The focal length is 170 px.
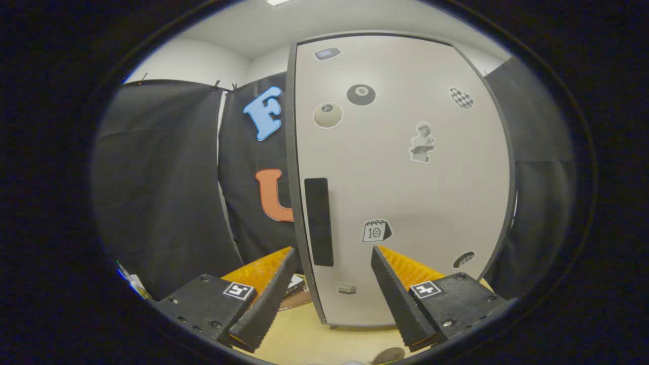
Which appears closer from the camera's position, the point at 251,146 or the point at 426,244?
the point at 426,244

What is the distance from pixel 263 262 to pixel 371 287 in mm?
240

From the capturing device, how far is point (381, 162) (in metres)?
0.217

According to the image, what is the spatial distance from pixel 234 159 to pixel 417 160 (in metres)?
1.098

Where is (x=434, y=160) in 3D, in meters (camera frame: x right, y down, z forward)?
(0.145, -0.046, 0.195)

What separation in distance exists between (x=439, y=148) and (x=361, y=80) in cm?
16.7

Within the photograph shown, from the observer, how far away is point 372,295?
9.94 inches

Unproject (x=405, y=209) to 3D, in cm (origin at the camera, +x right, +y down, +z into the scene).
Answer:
(10.8, 3.3, 21.7)

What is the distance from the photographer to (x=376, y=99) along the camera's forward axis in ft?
0.667

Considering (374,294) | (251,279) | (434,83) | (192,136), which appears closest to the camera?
(251,279)

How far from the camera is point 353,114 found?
217mm

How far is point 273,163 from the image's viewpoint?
95.0 centimetres

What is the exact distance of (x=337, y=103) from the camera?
0.221 meters

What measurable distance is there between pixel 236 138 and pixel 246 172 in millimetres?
303

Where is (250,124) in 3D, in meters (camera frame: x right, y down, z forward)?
(-0.537, -0.503, 0.966)

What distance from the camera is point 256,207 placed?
0.964 meters

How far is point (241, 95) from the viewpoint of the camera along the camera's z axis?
3.198 feet

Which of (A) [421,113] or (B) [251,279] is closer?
(B) [251,279]

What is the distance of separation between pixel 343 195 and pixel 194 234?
103.5 cm

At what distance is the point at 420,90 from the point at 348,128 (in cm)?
13.8

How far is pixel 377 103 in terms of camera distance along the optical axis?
0.668 feet

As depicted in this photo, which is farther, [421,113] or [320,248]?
[320,248]

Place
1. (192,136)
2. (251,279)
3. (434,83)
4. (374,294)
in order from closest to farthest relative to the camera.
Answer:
(251,279) < (434,83) < (374,294) < (192,136)
